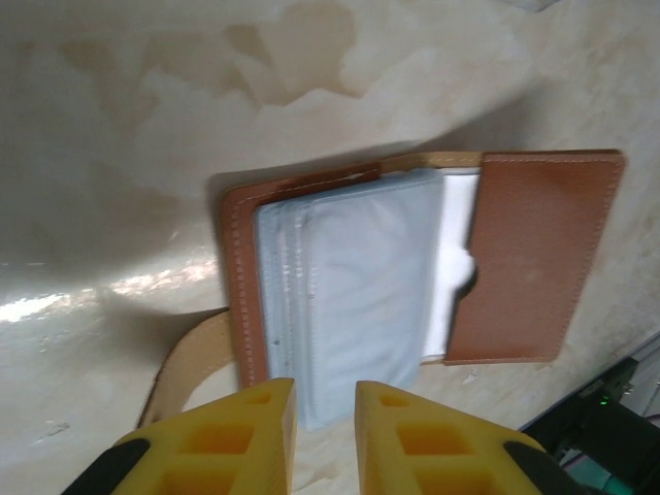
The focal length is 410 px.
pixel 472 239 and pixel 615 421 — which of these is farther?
pixel 615 421

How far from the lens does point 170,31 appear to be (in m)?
0.093

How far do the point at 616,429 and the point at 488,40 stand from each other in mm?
399

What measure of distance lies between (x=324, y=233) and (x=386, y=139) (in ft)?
0.137

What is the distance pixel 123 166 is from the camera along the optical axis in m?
0.099

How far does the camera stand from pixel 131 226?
0.347 ft

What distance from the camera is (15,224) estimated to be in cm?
9.2

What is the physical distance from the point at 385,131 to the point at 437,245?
4.8 cm

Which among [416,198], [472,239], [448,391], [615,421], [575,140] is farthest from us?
[615,421]

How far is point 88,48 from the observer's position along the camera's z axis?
0.282ft

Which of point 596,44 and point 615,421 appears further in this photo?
point 615,421

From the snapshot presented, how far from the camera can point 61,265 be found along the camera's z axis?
0.100 meters

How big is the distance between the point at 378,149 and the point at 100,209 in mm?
88

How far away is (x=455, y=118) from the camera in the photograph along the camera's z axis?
0.505 ft

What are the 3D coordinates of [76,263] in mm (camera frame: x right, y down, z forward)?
(-63, 3, 102)

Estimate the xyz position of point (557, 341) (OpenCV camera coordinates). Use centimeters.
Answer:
(11.3, 4.4, 19.3)

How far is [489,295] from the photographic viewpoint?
17.8 cm

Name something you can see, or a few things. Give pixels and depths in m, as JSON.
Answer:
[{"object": "white credit card", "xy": [459, 241], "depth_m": 0.165}]
